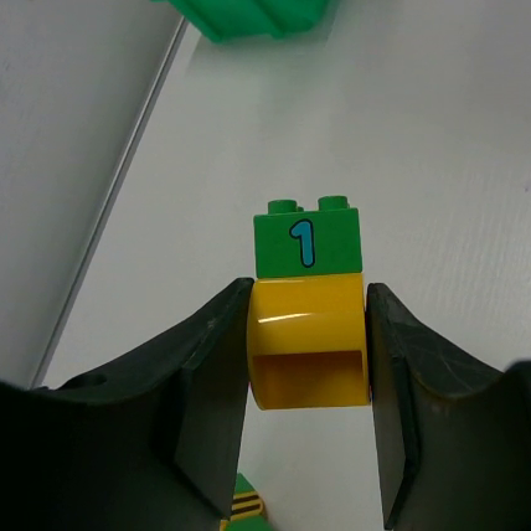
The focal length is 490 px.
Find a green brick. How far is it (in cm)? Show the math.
Position in the image: (298, 242)
Opposite edges: (255, 240), (359, 233)
Span in the image = sqrt((359 - 255)^2 + (240 - 233)^2) = 104 px
Actual span: about 3.2 cm
Distance from the camera = focal length * actual span / span in the image = 490 * 3.2 / 104 = 15.1 cm
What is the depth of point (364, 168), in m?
0.39
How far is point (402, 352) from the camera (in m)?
0.09
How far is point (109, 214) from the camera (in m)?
0.54
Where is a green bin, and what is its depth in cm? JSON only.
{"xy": [227, 6], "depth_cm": 46.5}
